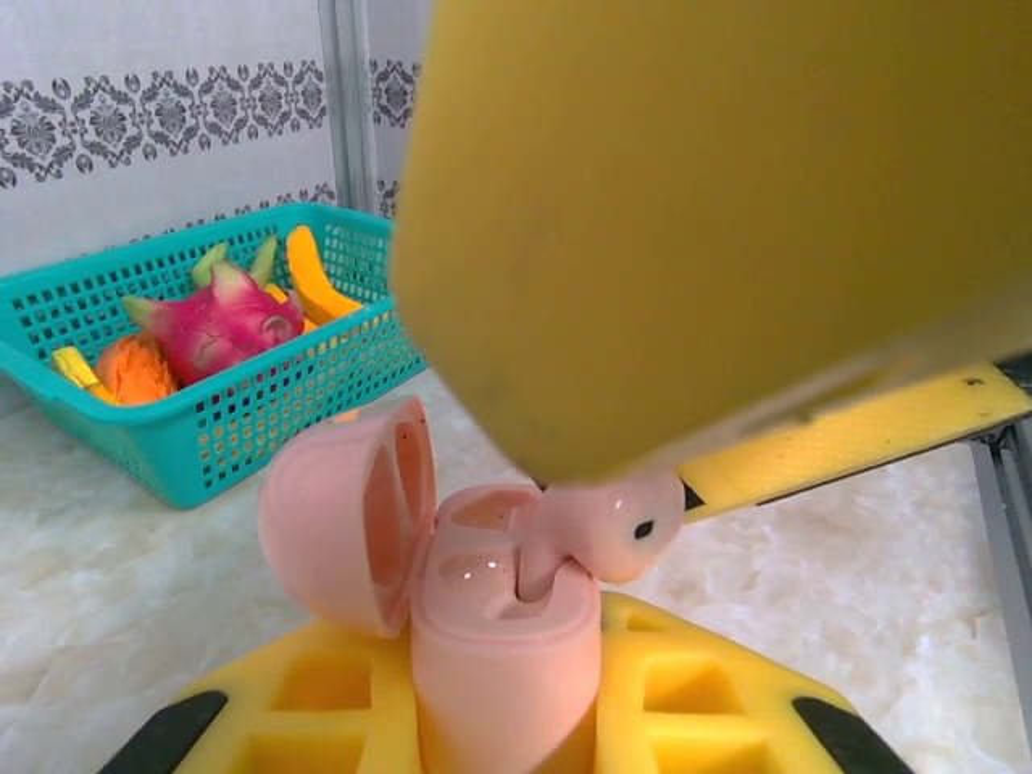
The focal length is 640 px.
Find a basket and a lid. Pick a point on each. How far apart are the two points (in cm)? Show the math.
Basket: pixel (191, 444), depth ~ 38.4 cm
Lid: pixel (349, 491), depth ~ 6.0 cm
Offset in the image plane ~ 17.8 cm
Depth offset = 38.4 - 6.0 = 32.4 cm
Total distance = sqrt(offset in the image plane**2 + depth offset**2) = sqrt(17.8**2 + 32.4**2) = 37.0 cm
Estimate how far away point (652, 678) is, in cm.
6.8
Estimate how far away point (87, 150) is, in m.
0.51
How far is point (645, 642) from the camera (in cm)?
7.1
